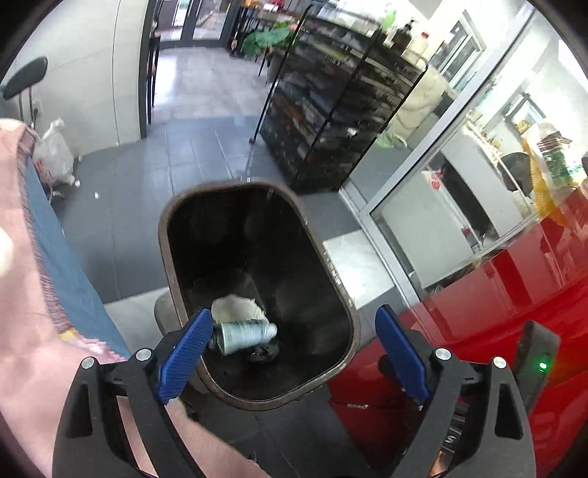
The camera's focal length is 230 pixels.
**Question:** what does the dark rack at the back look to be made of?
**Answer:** black metal, maybe wire

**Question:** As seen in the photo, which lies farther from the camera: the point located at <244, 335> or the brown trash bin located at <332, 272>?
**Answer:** Looks like the point located at <244, 335>.

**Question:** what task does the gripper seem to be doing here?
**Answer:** It seems to be throwing something into the bin or picking something out of it.

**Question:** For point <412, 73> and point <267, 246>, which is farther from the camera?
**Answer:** Point <412, 73> is further away.

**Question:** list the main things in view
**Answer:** open bin with trash, black rack, pink cloth, glossy red panel, plastic bag, gripper fingers

